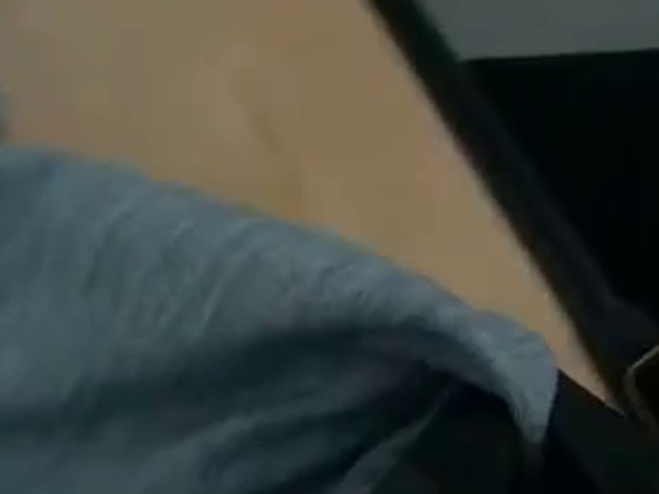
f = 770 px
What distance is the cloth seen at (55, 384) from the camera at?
About 15.6 cm
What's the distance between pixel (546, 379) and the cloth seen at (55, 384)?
About 10.1 cm
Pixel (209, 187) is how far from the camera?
About 21.9 cm
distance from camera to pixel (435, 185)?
About 23.3 cm
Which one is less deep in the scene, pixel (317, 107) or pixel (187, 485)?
Pixel (187, 485)
